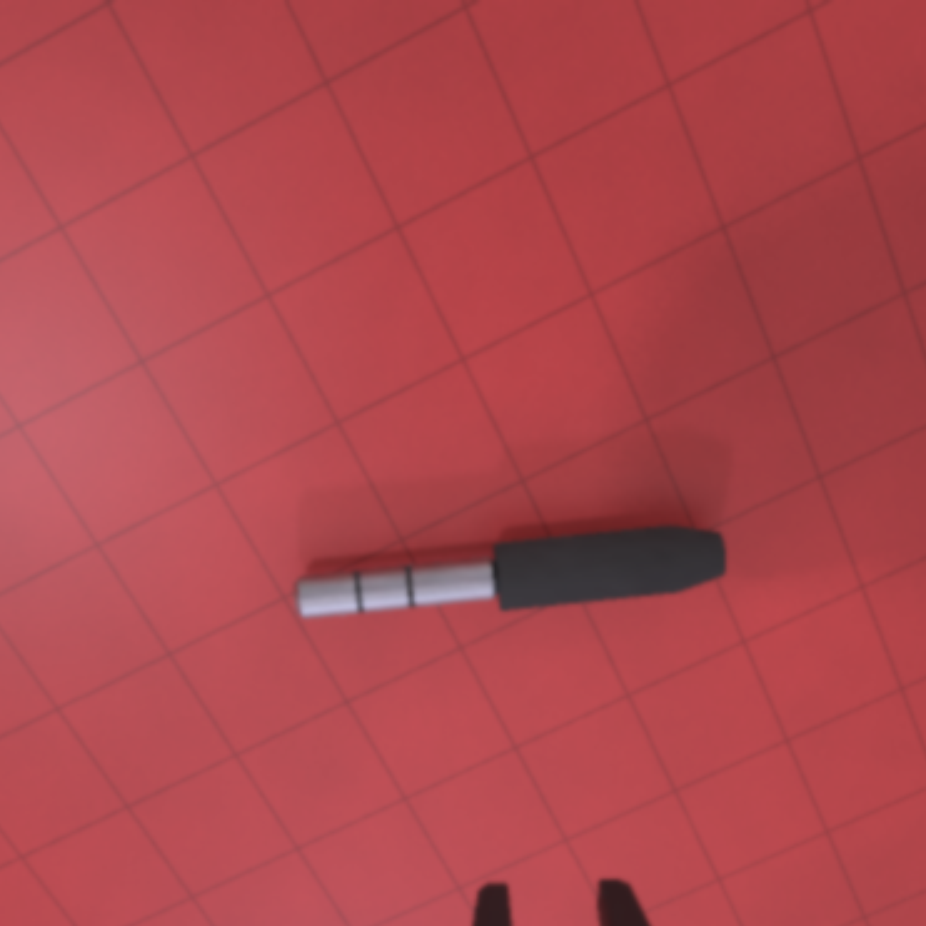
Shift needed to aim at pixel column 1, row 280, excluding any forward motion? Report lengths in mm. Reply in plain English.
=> Needs 71 mm left and 55 mm up to point at pixel column 1, row 280.
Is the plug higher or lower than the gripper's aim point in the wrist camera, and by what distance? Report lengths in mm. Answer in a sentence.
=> Move 14 mm up.
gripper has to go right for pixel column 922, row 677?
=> yes
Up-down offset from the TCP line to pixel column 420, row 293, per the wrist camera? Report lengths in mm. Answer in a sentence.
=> Jog 52 mm up.
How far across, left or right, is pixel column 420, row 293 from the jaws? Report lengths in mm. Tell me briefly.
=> 14 mm left, more or less.
